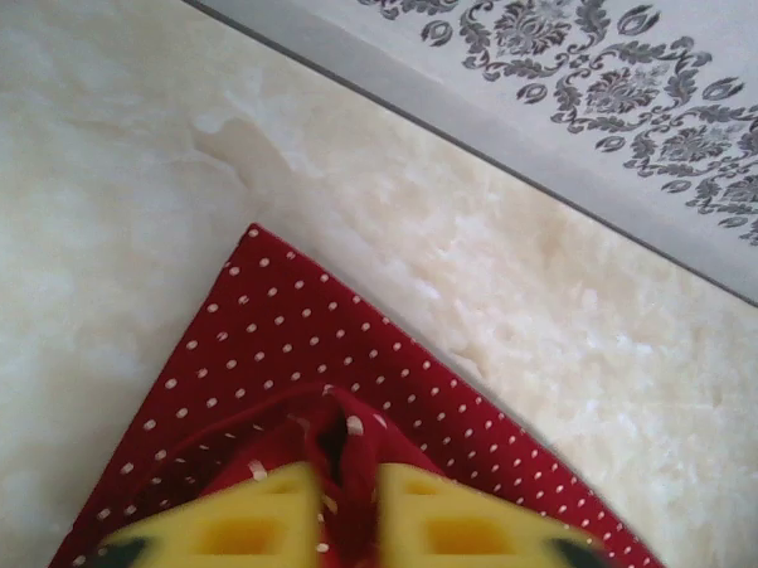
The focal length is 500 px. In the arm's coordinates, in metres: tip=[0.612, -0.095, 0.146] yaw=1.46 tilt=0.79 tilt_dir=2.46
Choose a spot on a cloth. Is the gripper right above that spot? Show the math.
Cloth: at (288, 370)
Where the gripper would land: (210, 441)
Gap right in the image: about 0.032 m
Gap up in the image: about 0.029 m
Image right, in the arm's axes = (cos(yaw), sin(yaw)) = (cos(1.46), sin(1.46)) = (0.111, 0.994)
Image up, in the arm's axes = (-sin(yaw), cos(yaw)) = (-0.994, 0.111)
Move = gap right * image right + gap up * image up = 0.032 * (0.111, 0.994) + 0.029 * (-0.994, 0.111) = (-0.025, 0.035) m
Target = tip + move = (0.612, -0.095) + (-0.025, 0.035) = (0.587, -0.060) m
Length of the move = sqrt((-0.025)^2 + 0.035^2) = 0.043 m
Lined up (within 0.02 m)? 0.043 >= 0.02, so no
